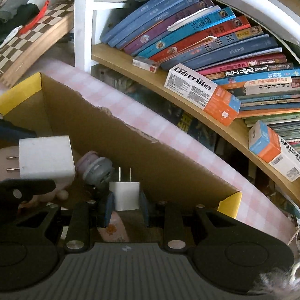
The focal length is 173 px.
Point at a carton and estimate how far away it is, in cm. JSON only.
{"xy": [203, 91], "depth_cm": 26.2}
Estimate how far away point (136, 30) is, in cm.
30.6
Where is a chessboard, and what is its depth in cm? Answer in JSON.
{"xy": [27, 46], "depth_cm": 27.8}
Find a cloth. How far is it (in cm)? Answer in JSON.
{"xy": [177, 136], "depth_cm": 29.2}
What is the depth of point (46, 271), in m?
0.038
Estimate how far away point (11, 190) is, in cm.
9.5
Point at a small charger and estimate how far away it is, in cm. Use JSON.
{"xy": [123, 195], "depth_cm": 13.6}
